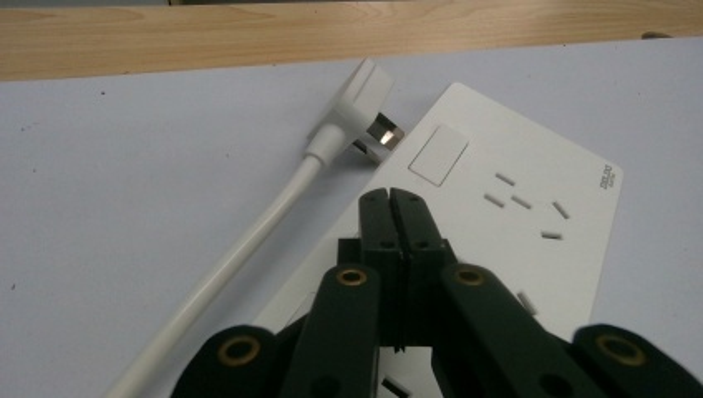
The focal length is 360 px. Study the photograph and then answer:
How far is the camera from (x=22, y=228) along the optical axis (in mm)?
128

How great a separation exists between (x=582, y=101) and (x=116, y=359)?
0.863 ft

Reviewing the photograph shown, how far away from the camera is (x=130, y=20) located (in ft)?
0.763

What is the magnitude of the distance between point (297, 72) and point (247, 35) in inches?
2.95

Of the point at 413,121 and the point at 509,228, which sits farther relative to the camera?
the point at 413,121

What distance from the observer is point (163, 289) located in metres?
0.124

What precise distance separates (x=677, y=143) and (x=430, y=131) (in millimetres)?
169

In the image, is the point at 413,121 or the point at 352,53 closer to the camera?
the point at 413,121

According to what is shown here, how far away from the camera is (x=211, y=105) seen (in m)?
0.173

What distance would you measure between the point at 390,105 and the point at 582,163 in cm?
9.4

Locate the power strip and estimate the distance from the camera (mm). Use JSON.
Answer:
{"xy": [488, 216], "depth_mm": 130}

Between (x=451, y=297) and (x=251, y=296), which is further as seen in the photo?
(x=251, y=296)

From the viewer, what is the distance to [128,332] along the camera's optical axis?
0.115 metres

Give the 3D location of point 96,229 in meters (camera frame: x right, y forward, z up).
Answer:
(-0.094, 0.132, -0.011)

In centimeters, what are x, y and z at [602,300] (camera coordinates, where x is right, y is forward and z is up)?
(10.2, 14.6, -4.1)

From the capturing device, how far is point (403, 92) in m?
0.200

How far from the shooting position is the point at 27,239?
0.126 meters

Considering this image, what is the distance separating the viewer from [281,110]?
0.585ft
